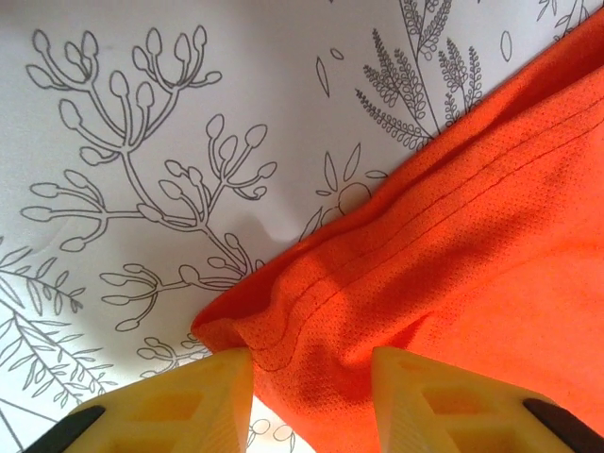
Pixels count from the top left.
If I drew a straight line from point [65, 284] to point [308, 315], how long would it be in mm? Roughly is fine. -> approx. 59 mm
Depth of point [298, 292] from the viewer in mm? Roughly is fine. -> approx. 100 mm
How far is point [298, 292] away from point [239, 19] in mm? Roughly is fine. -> approx. 67 mm
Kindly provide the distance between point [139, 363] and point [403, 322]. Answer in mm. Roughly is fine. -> approx. 73 mm
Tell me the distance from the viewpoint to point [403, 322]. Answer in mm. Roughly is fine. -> approx. 106 mm
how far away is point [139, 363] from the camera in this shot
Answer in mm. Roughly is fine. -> approx. 94 mm
